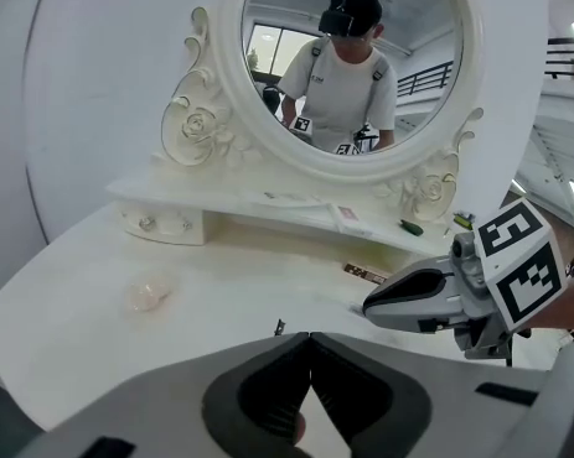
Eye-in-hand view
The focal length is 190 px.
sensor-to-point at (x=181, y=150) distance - 13 inches
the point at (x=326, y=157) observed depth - 13 inches
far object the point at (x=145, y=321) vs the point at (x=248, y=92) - the point at (x=248, y=92)
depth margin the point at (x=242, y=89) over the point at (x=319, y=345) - 8 inches
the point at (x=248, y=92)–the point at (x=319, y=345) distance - 15 inches
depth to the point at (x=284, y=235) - 16 inches
